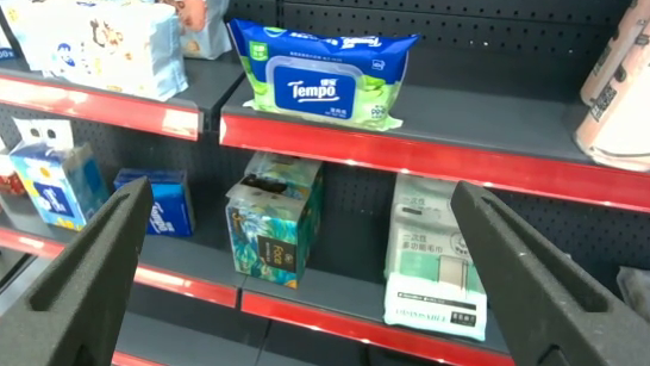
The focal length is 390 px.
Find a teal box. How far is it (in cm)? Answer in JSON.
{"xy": [57, 172], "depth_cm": 75.2}
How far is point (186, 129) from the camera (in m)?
0.518
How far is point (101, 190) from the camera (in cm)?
86.6
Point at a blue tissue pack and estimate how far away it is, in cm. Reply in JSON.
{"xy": [172, 217], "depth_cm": 82.4}
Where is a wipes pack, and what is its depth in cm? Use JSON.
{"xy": [325, 79], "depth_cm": 43.3}
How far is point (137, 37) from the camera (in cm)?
46.8
